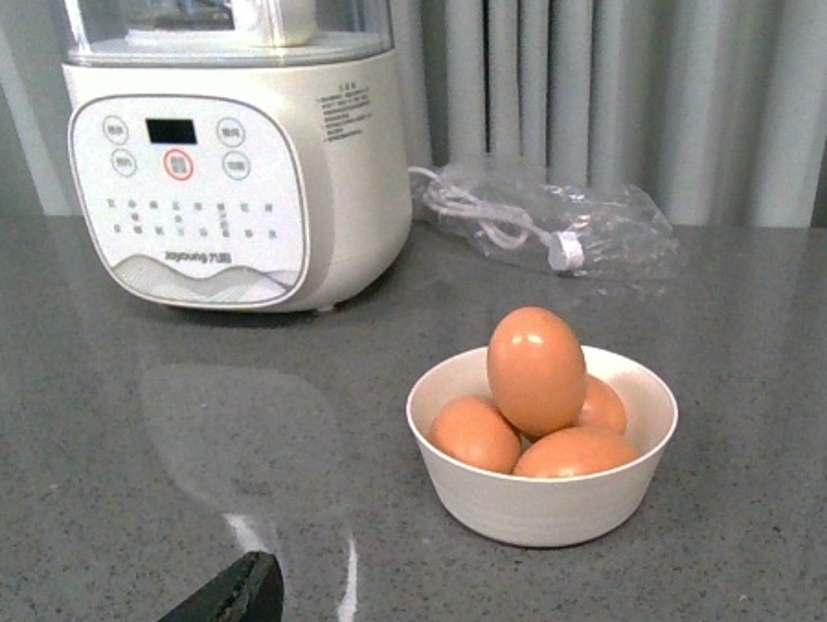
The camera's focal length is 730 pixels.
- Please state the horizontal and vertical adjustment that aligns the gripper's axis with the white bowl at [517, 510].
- left by 0.4 cm and down by 11.0 cm
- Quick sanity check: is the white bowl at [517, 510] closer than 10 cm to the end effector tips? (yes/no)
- no
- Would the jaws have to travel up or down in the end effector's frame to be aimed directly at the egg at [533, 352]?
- down
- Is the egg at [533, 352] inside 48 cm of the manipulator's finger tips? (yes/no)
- yes
